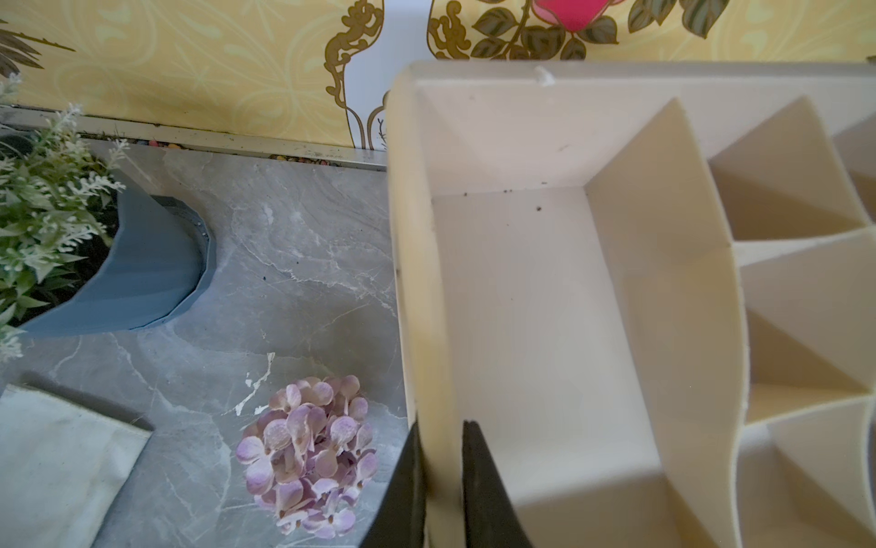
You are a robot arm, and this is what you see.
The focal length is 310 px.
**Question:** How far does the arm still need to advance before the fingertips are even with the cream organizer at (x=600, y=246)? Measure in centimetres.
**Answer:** 8.5

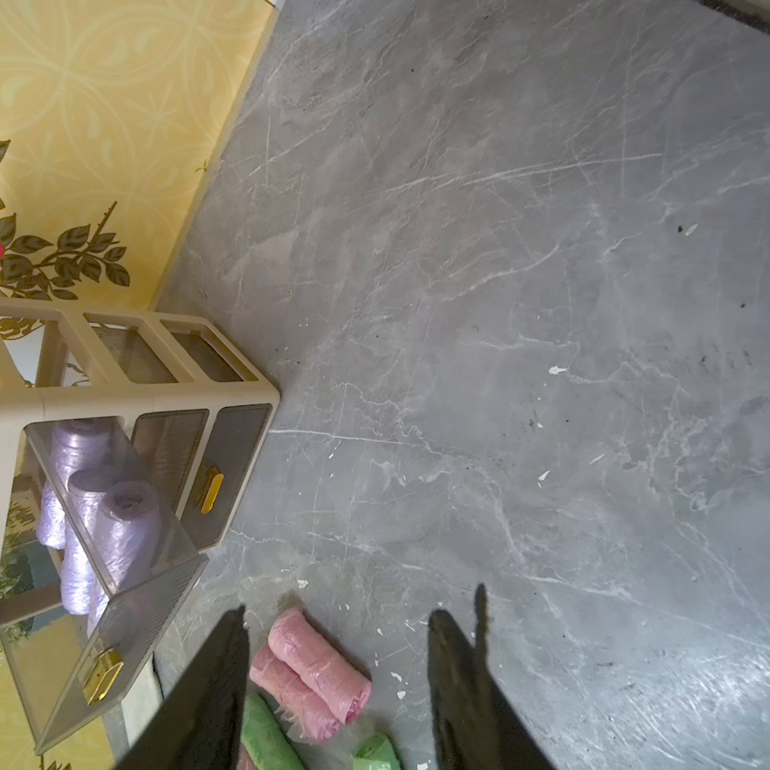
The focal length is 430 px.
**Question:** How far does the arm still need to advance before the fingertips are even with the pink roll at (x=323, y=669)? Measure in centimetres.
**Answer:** 18.1

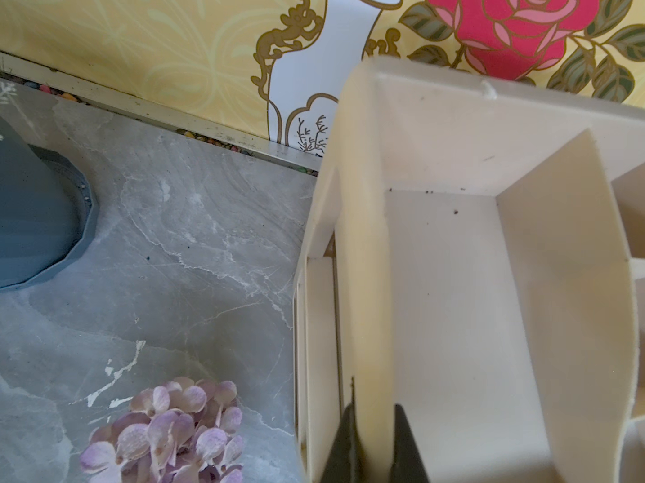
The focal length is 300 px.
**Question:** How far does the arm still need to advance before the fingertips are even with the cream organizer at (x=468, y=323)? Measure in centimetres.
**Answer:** 7.7

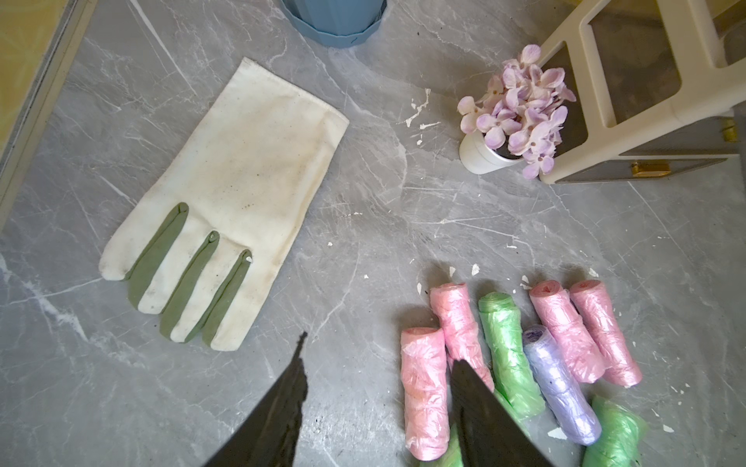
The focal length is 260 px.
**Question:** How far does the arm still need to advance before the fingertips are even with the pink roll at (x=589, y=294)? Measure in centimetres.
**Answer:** 16.4

